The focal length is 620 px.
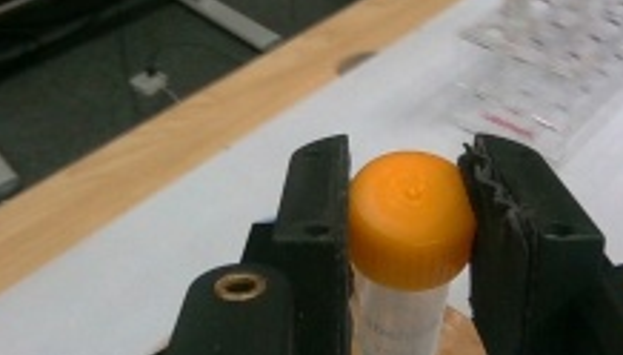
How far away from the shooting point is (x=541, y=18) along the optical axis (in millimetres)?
378

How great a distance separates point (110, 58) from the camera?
1.77 metres

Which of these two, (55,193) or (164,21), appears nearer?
(55,193)

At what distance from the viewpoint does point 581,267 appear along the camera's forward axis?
2.75 inches

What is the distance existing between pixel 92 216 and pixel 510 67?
0.971 ft

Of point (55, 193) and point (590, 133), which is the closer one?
point (590, 133)

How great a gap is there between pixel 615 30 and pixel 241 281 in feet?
1.19

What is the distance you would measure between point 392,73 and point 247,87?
0.12 metres

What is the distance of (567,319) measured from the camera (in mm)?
72

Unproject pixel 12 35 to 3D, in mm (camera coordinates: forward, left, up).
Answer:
(1914, 893, 425)

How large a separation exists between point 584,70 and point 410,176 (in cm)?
28.9

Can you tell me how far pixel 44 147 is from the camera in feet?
4.93

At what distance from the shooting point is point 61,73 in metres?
1.74

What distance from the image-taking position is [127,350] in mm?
322

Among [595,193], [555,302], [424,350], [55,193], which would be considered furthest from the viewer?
[55,193]

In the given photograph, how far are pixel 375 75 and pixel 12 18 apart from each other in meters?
1.86

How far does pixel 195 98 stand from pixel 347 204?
44.6 cm

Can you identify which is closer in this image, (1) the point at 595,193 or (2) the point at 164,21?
(1) the point at 595,193

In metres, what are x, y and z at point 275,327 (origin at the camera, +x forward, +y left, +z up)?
(0.063, 0.003, -0.015)

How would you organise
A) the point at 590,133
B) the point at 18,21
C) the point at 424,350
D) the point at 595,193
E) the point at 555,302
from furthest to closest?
the point at 18,21, the point at 590,133, the point at 595,193, the point at 424,350, the point at 555,302

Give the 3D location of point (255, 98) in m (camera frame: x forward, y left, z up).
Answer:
(0.505, 0.044, 0.063)

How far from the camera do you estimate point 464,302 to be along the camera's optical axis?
0.32 m

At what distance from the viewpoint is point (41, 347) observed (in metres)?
0.33
